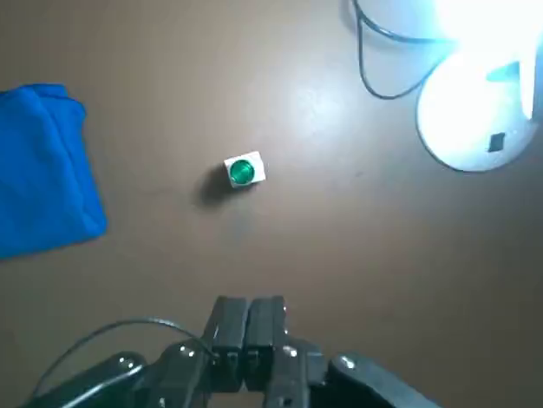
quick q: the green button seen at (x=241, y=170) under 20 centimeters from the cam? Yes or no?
No

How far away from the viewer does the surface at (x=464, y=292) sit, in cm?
The camera is 42 centimeters from the surface at (x=464, y=292).

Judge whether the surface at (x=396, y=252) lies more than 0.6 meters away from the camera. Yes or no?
No

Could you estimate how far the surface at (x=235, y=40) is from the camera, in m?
0.37 meters or so.

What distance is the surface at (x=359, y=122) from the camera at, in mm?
The surface at (x=359, y=122) sits about 387 millimeters away.

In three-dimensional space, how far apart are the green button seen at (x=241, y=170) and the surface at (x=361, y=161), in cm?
~16 centimeters

